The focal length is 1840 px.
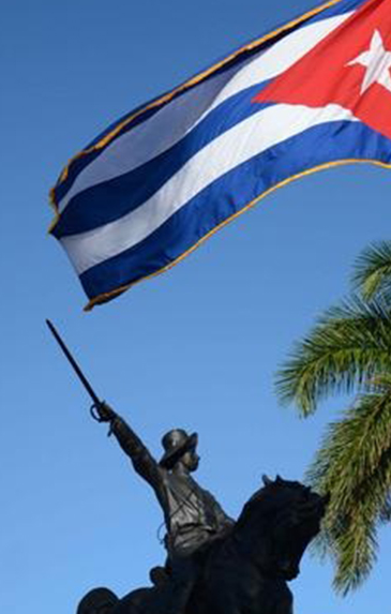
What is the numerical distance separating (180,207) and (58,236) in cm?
166

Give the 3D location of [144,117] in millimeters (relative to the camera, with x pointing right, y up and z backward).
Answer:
(-478, 1761, -17158)

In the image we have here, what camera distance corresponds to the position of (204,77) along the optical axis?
55.2 ft

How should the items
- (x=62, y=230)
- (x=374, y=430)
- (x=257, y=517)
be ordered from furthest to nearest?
(x=374, y=430) → (x=62, y=230) → (x=257, y=517)

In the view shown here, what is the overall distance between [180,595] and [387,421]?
12.8 meters

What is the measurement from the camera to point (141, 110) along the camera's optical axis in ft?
56.3

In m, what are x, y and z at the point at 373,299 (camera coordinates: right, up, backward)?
(2.75, 0.12, -28.55)

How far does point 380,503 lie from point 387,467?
55 centimetres

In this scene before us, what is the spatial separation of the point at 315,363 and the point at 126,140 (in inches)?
445

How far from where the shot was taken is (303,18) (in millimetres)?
16397

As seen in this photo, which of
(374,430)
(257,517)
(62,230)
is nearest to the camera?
(257,517)

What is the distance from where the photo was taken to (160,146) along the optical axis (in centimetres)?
1692

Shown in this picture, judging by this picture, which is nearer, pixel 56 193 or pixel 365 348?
pixel 56 193

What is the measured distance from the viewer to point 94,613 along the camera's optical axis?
627 inches

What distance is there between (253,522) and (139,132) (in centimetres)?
433

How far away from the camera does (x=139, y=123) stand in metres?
17.2

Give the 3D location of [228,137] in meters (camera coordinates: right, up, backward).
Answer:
(0.29, 1.49, -16.29)

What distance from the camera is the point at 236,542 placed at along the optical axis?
1474cm

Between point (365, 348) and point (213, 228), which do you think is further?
point (365, 348)

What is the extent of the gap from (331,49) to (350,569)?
12.5m

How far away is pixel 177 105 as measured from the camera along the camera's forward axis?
55.7ft

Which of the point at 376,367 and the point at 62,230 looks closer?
the point at 62,230

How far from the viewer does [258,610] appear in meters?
14.5
